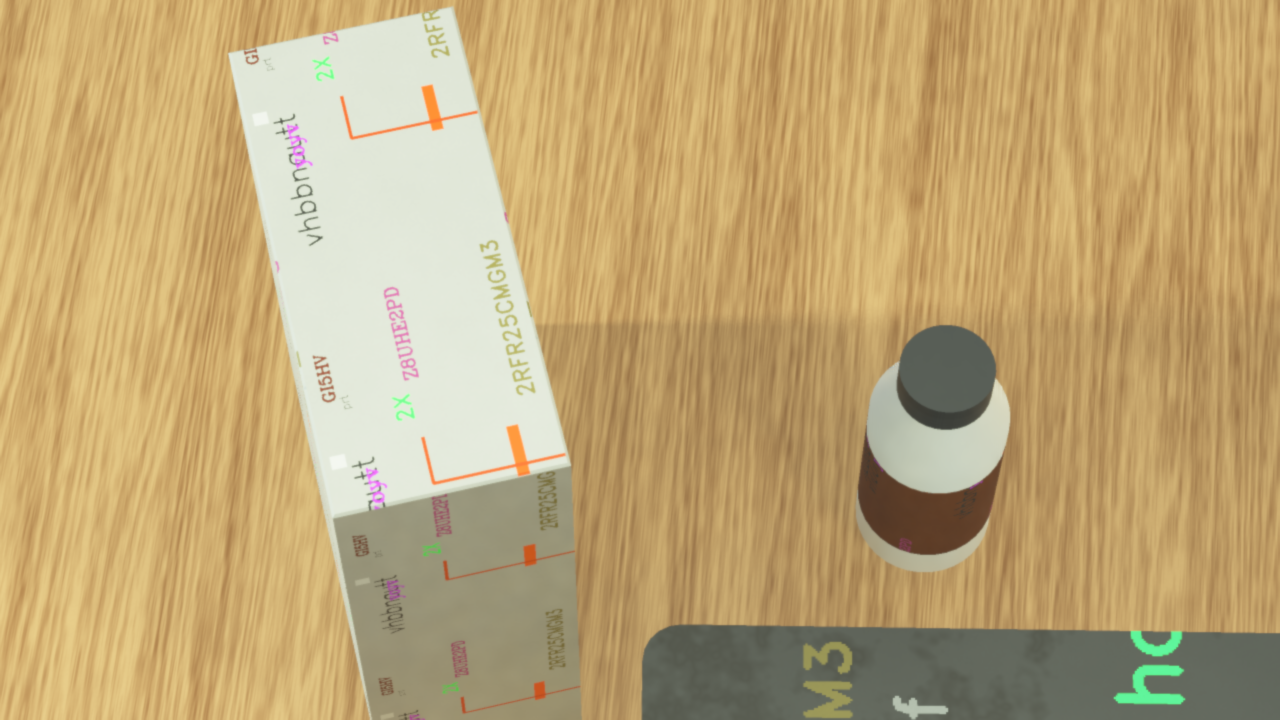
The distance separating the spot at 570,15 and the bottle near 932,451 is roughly 10 in.
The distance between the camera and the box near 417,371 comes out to 39 in.
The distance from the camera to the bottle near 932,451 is 44 in.
